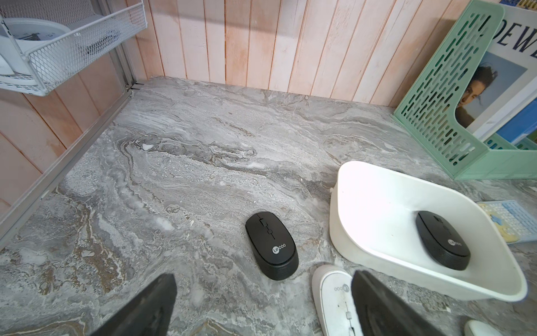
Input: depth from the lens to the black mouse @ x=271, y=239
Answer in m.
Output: 0.258m
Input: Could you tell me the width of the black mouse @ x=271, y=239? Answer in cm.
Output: 5.7cm
